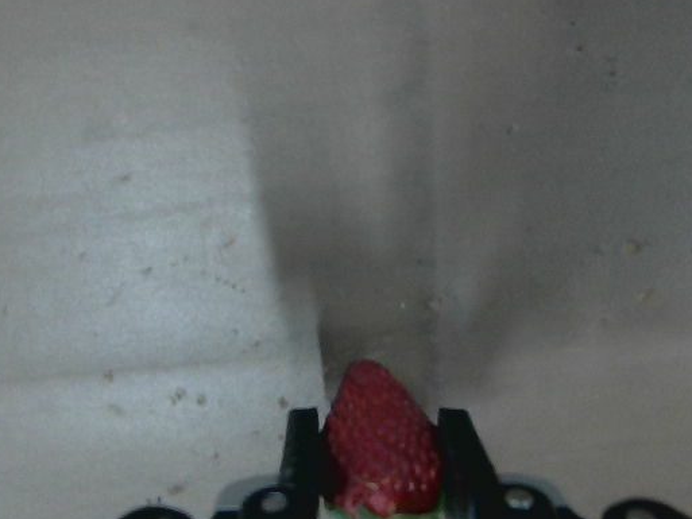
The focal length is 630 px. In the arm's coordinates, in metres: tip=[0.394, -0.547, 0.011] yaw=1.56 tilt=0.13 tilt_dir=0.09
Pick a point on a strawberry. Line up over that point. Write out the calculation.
Strawberry: pixel (378, 436)
Where the gripper would land: (378, 451)
Gap right in the picture ≈ -0.002 m
Gap up in the picture ≈ 0.015 m
Picture right, in the arm's axes = (cos(yaw), sin(yaw)) = (cos(1.56), sin(1.56)) = (0.011, 1.000)
Picture up, in the arm's axes = (-sin(yaw), cos(yaw)) = (-1.000, 0.011)
Move = gap right × picture right + gap up × picture up = -0.002 × (0.011, 1.000) + 0.015 × (-1.000, 0.011) = (-0.015, -0.002) m
New position = tip + move = (0.394, -0.547) + (-0.015, -0.002) = (0.379, -0.549) m
Length of the move = √((-0.015)² + (-0.002)²) = 0.015 m
Lined up before the move (within 0.02 m)? 0.015 < 0.02, so yes
